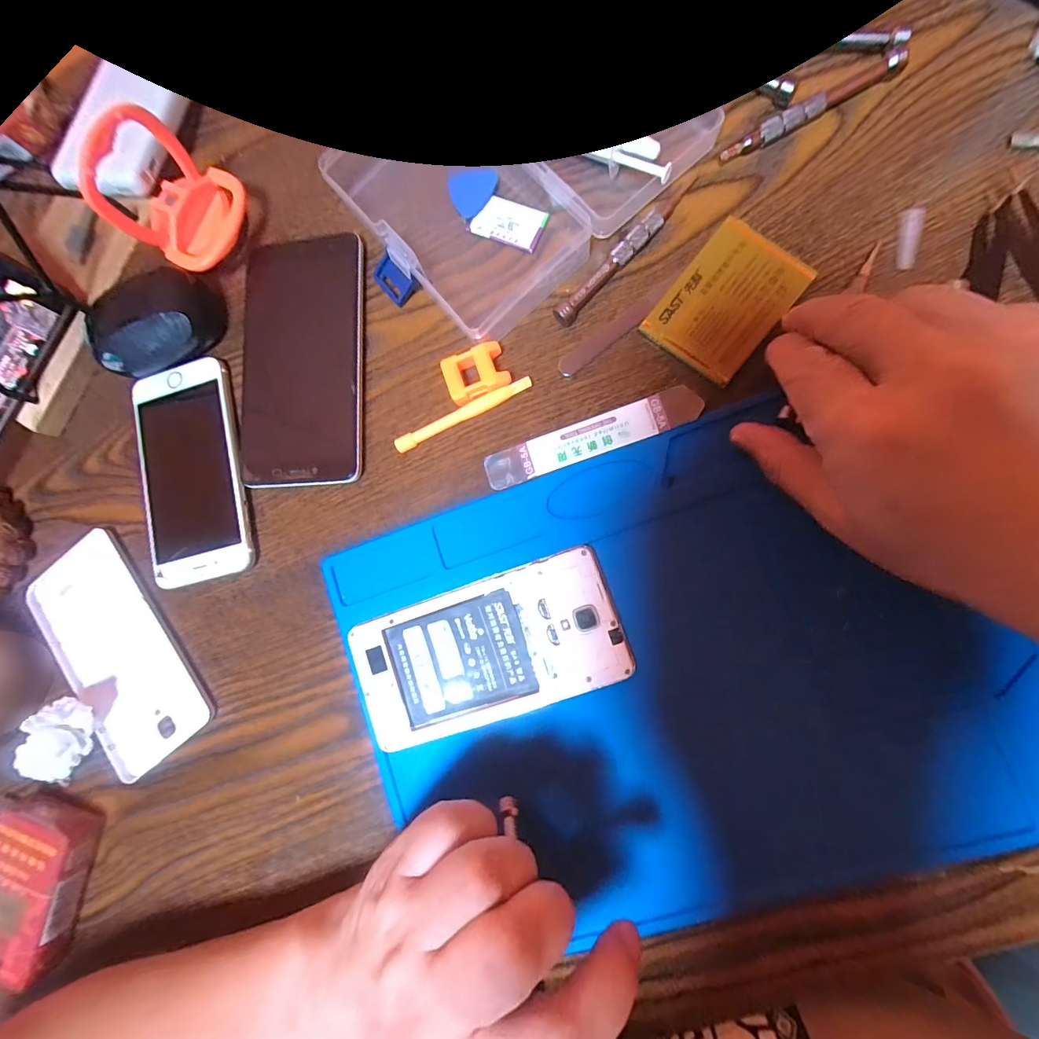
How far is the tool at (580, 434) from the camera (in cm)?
23.7
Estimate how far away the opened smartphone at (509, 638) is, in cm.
23.4
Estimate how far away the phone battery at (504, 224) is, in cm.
25.2
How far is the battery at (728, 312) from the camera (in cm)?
23.1
